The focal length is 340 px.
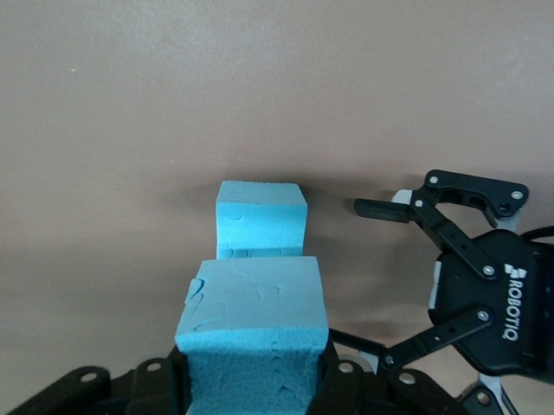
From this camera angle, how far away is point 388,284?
30.5 cm

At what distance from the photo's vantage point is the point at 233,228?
20.9cm

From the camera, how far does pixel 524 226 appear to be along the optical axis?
299mm

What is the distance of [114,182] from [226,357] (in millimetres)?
186

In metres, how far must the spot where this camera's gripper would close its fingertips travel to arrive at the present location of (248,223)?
0.07

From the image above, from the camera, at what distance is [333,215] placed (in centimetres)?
27.9

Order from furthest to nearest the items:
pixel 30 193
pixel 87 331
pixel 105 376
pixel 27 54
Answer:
pixel 87 331 → pixel 30 193 → pixel 27 54 → pixel 105 376

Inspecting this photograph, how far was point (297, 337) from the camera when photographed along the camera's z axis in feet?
0.40

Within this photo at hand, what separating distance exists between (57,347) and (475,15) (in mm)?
432

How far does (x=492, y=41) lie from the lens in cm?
24.6

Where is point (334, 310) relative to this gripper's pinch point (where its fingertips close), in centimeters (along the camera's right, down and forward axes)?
(6.1, 3.0, 14.5)

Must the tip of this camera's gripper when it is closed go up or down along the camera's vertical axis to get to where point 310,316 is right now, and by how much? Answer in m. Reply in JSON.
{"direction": "up", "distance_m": 0.022}

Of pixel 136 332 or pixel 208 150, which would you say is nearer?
pixel 208 150

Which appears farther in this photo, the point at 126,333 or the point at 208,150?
the point at 126,333

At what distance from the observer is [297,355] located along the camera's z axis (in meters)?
0.12

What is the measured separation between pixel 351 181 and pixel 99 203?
200 millimetres

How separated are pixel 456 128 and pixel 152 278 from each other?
0.910ft

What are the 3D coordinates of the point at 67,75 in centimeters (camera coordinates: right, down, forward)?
(-14.6, -9.4, 22.9)

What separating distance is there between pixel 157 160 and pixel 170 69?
6.6 centimetres

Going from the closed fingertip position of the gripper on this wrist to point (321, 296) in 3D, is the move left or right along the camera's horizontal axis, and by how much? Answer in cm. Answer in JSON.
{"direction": "right", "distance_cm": 2.8}

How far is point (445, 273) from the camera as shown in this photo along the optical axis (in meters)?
0.20

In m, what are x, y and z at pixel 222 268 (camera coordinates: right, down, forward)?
(-0.028, 0.029, 0.168)

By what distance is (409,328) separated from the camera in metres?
0.32

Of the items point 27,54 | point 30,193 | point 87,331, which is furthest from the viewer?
point 87,331

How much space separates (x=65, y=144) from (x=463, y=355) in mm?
298

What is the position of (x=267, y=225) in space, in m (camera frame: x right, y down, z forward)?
(-0.008, 0.009, 0.210)
